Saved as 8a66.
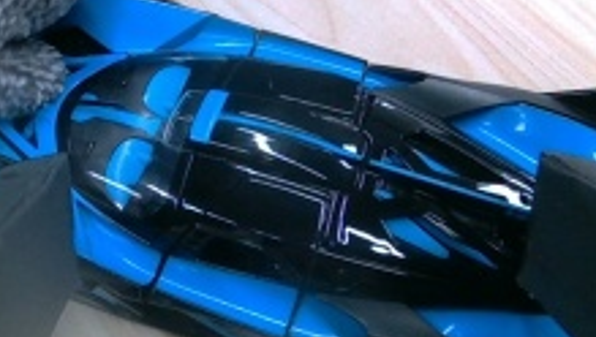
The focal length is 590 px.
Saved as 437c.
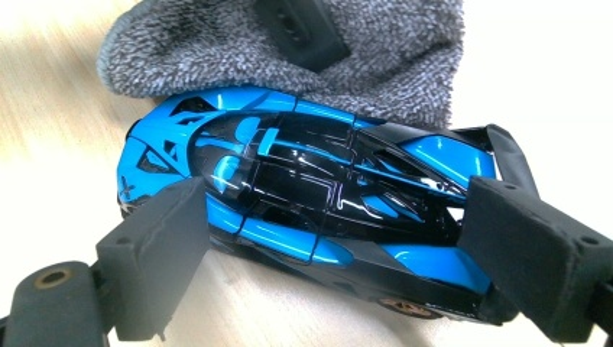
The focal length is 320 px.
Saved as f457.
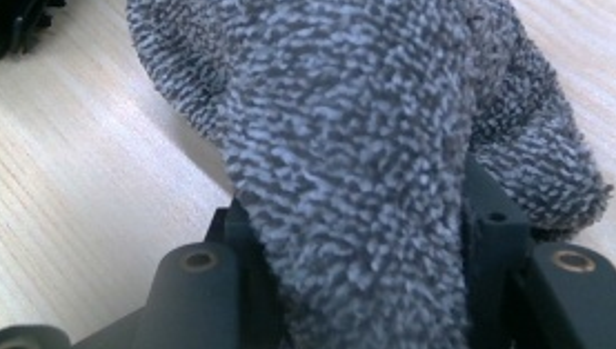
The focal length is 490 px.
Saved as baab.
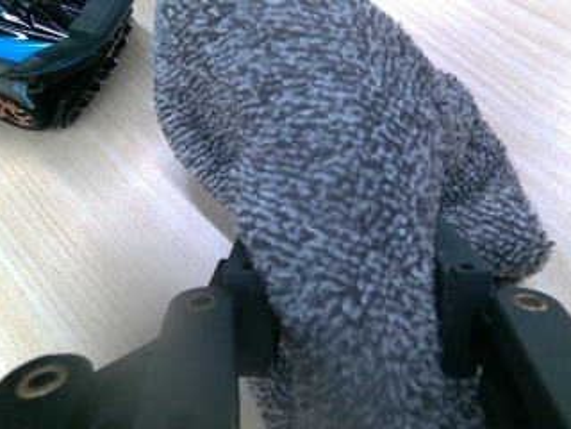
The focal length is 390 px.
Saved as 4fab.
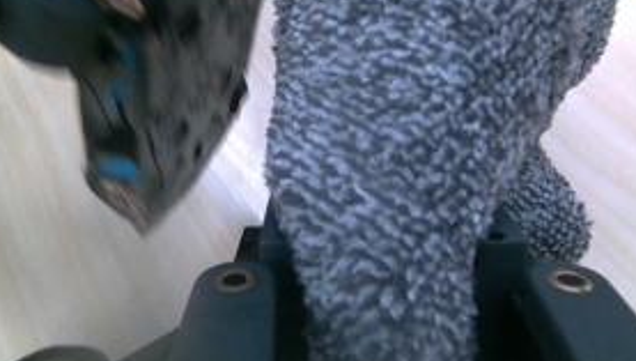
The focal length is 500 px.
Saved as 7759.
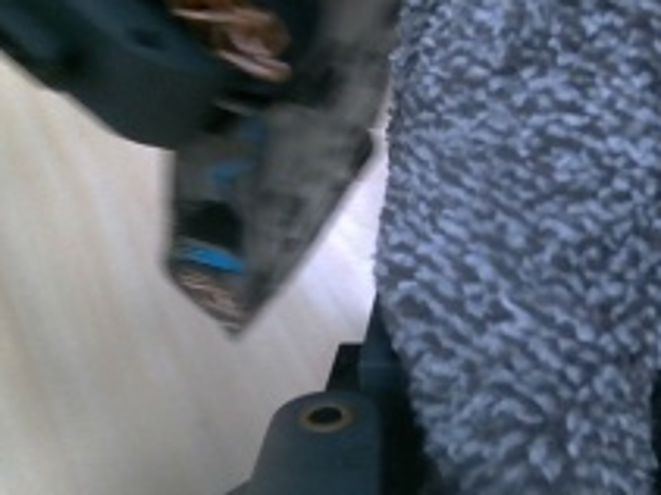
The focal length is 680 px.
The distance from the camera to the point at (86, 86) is 0.11 meters.
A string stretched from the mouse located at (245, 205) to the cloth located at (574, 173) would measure 0.08 meters.
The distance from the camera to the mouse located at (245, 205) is 0.13 meters.
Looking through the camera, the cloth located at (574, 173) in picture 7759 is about 0.07 meters away.
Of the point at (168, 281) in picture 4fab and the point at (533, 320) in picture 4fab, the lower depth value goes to the point at (533, 320) in picture 4fab.
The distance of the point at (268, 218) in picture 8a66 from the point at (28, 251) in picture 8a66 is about 0.04 meters.
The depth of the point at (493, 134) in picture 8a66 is 0.12 meters.
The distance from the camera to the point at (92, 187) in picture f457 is 0.13 meters.
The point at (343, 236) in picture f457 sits 0.07 meters from the camera.
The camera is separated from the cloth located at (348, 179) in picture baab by 0.07 meters.
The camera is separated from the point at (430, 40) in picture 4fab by 0.07 meters.
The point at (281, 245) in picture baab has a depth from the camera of 0.07 meters.
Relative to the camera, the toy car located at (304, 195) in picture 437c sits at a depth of 0.10 meters.
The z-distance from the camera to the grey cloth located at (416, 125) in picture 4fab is 0.07 meters.
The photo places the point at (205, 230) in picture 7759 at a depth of 0.15 meters.
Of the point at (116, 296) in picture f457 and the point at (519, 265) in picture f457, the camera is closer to the point at (519, 265) in picture f457.
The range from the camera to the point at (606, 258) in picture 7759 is 0.07 meters.
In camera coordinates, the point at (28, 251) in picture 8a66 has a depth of 0.07 meters.
